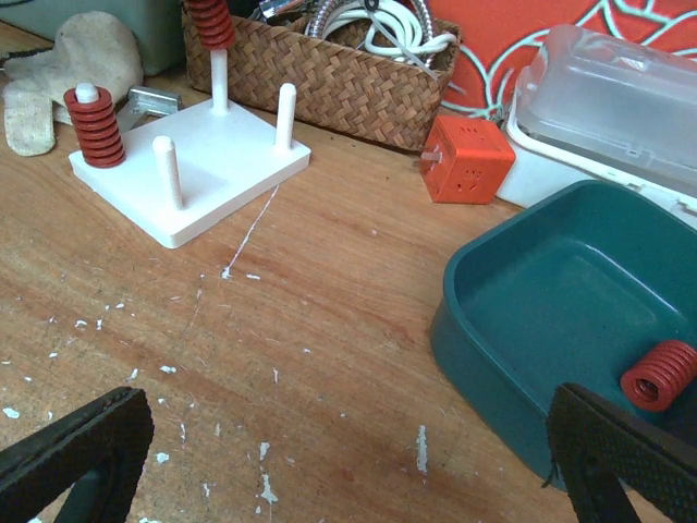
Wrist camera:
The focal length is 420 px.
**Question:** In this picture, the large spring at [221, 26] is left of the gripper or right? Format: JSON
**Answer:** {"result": "left"}

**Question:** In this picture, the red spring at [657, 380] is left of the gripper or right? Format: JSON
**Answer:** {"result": "right"}

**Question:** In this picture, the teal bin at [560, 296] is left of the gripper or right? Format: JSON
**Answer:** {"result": "right"}

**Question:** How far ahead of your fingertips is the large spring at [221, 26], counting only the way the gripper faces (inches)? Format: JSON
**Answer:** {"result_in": 12.0}

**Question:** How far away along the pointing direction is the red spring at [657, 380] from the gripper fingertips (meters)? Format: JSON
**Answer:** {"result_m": 0.140}

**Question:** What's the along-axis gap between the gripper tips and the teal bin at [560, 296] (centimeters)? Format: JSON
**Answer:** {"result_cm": 22.5}

